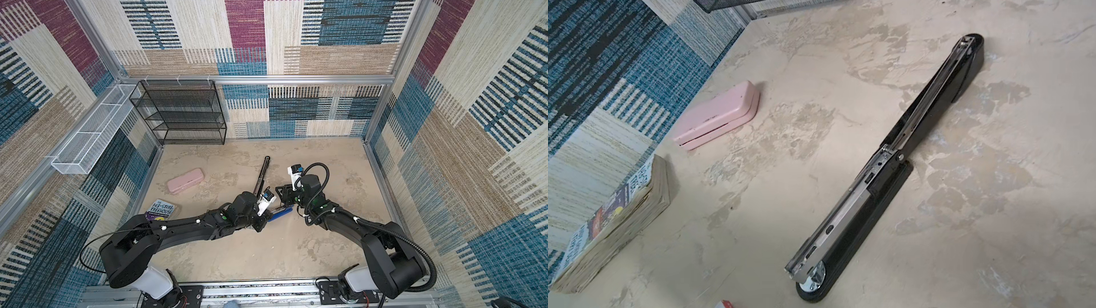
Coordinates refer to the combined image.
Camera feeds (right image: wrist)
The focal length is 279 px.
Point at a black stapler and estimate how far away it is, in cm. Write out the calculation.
Location: (858, 219)
Edges: (797, 291), (982, 49)
Apparent size = √((982 − 797)² + (291 − 49)²) = 305 px
Actual size ≈ 28.1 cm
Distance = focal length × actual size ÷ apparent size = 279 × 28.1 ÷ 305 = 25.7 cm
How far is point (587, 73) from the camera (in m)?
0.522
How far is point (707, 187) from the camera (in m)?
0.413
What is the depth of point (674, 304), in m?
0.329
